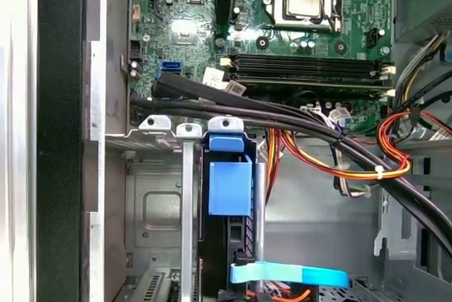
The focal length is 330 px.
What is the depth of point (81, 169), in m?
0.14
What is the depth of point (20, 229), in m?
0.31
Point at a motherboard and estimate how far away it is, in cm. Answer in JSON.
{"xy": [302, 37], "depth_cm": 30.5}
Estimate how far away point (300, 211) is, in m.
0.33
